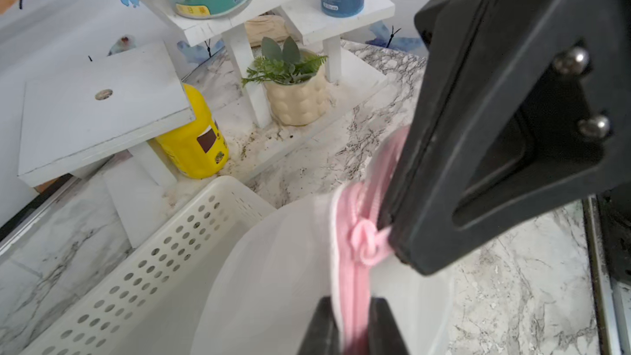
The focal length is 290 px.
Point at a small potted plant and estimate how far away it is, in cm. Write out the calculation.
Position in the image: (287, 70)
Edges: (273, 115), (308, 50)
Size in pixels = sqrt((308 - 273)^2 + (115 - 50)^2) = 74 px
Real size: about 11.2 cm
Distance from the camera = focal length * real size / size in pixels = 290 * 11.2 / 74 = 43.9 cm
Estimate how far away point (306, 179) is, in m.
0.45
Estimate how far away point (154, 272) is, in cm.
31.5
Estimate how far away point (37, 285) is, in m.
0.36
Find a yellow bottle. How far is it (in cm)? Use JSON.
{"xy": [195, 146], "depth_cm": 37.6}
